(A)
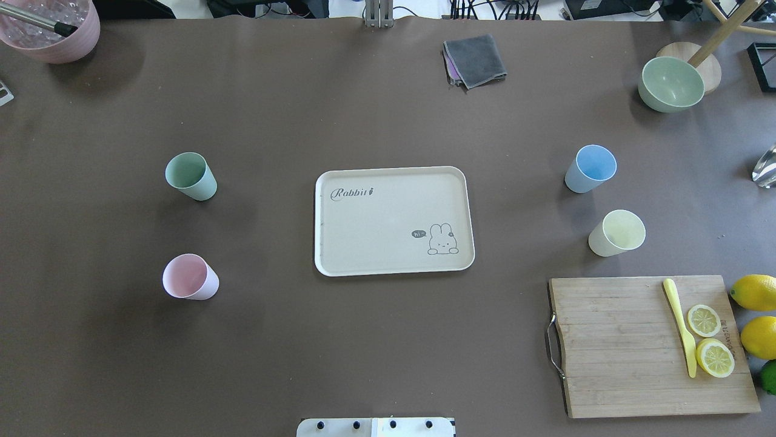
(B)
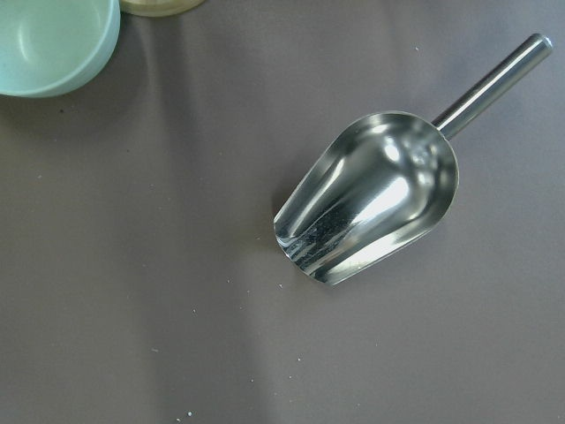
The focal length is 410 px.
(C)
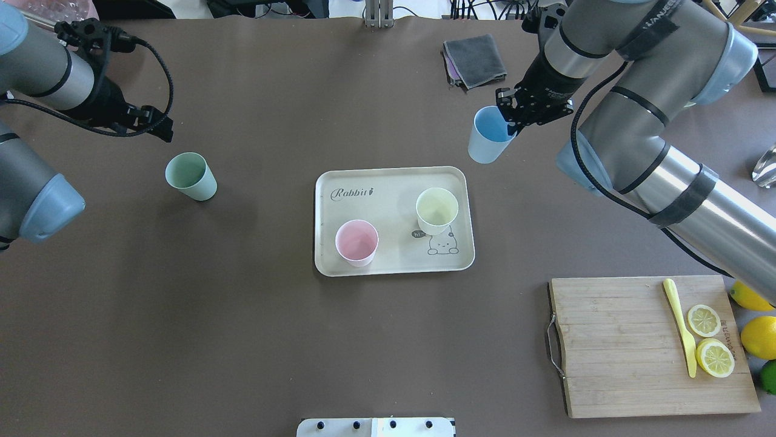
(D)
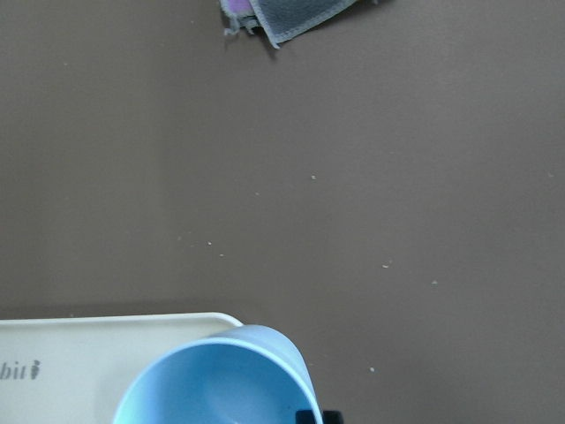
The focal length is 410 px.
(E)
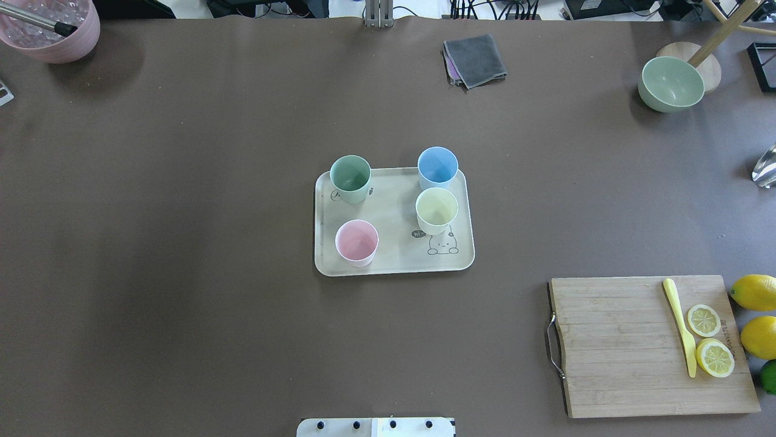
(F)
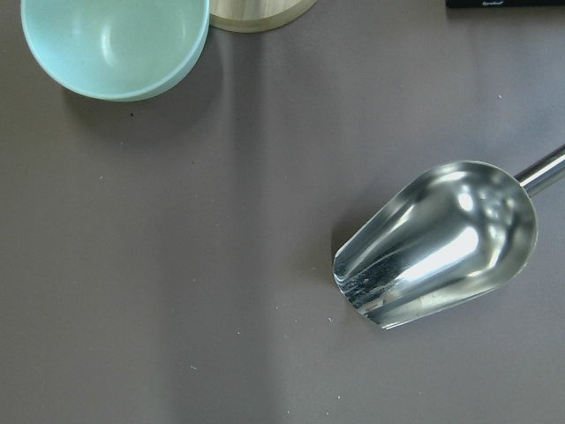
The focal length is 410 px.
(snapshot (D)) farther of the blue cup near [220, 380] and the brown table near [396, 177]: brown table
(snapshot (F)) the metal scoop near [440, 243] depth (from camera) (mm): 302
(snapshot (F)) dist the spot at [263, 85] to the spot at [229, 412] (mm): 267
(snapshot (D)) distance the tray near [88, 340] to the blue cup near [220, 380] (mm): 151
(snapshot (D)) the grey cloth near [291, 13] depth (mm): 299
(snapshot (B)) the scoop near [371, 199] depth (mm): 311
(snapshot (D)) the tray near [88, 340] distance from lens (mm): 332
